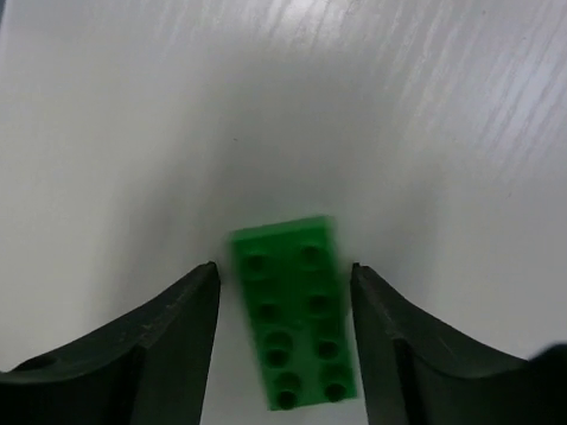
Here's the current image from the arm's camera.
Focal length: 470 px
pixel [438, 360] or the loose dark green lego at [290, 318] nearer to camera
Pretty sure it's pixel [438, 360].
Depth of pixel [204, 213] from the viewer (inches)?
It's roughly 5.8 inches from the lens.
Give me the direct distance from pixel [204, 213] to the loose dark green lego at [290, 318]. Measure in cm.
Roughly 4.2 centimeters in a straight line.
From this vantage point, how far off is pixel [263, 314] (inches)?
I'd estimate 5.6 inches.
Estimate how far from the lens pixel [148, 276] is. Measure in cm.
I'd say 15.3 centimeters.
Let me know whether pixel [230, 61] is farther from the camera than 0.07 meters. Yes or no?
Yes
